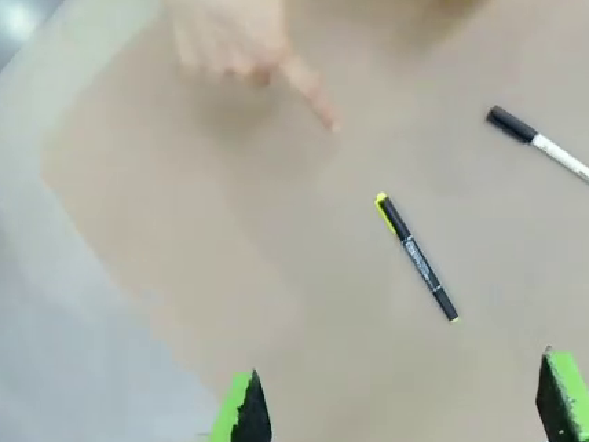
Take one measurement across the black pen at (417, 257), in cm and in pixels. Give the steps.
Actual size ≈ 13.4 cm
Edges: (379, 195), (457, 320)
Size in pixels = sqrt((457 - 379)^2 + (320 - 195)^2) = 147 px
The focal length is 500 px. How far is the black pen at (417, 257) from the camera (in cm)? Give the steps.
Depth = focal length * actual size / size in pixels = 500 * 13.4 / 147 = 45.6 cm
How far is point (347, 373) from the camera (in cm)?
44.0
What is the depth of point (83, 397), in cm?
129.1
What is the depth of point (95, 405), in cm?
129.0
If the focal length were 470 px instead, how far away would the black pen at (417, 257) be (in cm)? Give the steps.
Depth = focal length * actual size / size in pixels = 470 * 13.4 / 147 = 42.8 cm
